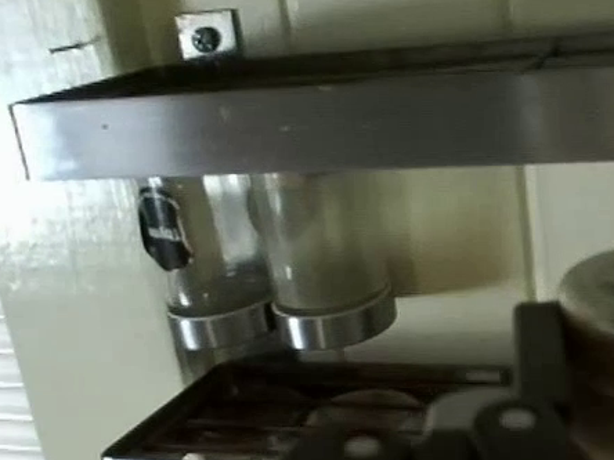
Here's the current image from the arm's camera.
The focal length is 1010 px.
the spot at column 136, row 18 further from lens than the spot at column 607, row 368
yes
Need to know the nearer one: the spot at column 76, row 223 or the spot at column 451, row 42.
spot at column 451, row 42
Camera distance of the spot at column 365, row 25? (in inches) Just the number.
14.2
